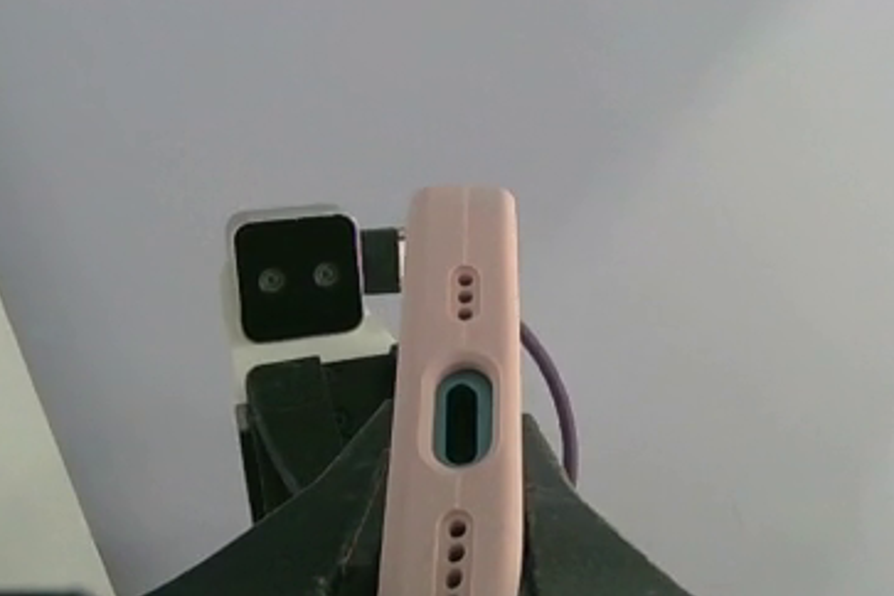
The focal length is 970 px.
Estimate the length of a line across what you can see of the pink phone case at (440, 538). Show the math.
Real size ≈ 1.3 cm
Edges: (385, 537), (523, 540)
Apparent size = sqrt((523 - 385)^2 + (540 - 537)^2) = 138 px
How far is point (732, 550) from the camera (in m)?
0.933
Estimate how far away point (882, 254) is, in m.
0.887
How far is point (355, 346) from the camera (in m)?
0.327
